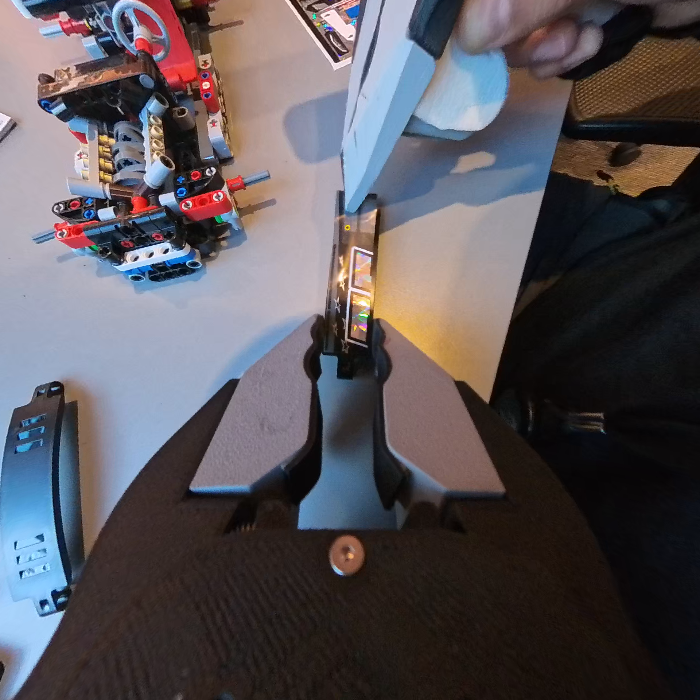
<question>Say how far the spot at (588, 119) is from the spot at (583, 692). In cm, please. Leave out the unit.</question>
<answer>29.2</answer>
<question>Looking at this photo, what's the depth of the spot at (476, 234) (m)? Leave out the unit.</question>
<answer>0.165</answer>
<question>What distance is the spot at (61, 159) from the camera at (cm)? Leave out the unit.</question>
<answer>19.4</answer>
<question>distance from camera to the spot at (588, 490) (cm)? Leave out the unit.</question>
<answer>12.1</answer>
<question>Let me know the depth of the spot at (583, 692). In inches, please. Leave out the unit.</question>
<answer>1.5</answer>
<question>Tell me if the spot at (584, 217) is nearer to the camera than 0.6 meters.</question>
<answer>Yep</answer>
